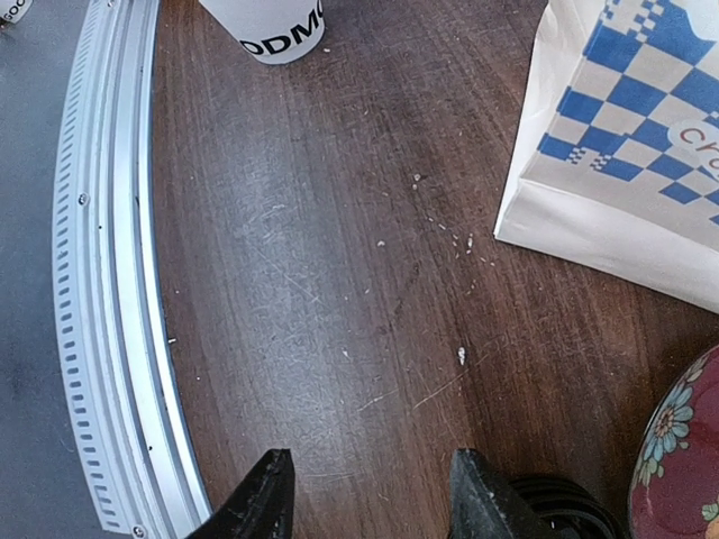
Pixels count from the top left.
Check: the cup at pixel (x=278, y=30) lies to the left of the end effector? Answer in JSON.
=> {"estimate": true}
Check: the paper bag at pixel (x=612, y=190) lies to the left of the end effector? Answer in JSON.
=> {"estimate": false}
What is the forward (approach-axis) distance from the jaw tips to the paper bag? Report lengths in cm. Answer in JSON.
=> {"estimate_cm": 4.8}
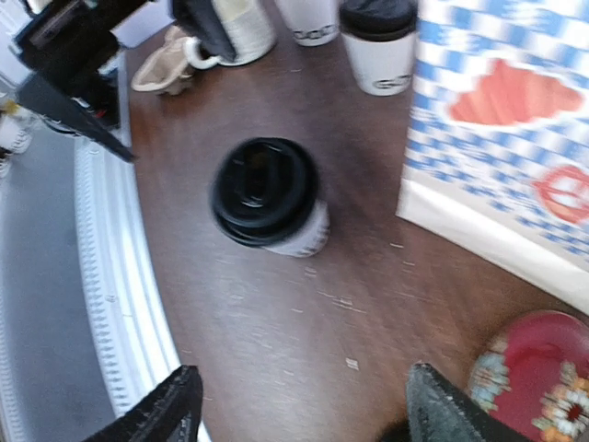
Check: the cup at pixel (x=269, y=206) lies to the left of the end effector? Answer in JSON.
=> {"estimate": true}
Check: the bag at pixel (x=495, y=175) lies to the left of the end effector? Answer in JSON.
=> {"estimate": false}
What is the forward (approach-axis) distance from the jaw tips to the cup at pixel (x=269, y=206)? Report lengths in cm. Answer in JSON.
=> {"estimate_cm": 13.9}
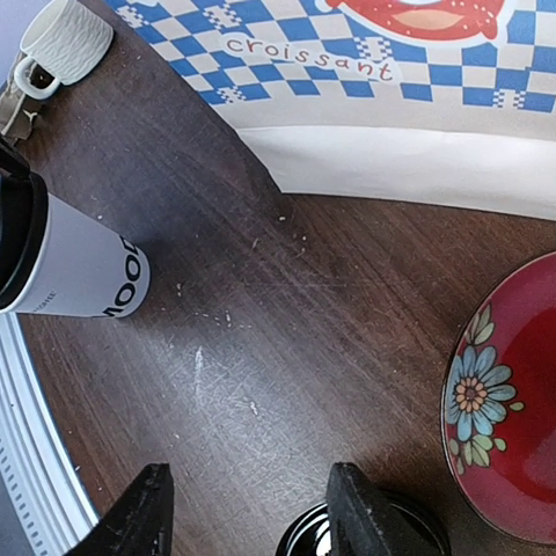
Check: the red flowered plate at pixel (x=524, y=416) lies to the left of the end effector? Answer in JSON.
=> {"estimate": false}
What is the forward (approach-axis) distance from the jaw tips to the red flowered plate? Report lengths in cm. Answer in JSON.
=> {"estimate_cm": 5.5}
